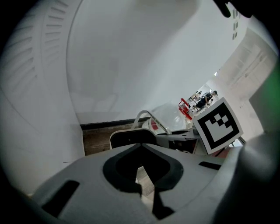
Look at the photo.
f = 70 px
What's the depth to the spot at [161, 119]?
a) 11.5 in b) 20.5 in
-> b
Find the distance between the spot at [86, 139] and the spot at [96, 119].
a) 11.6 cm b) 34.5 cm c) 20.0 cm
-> c
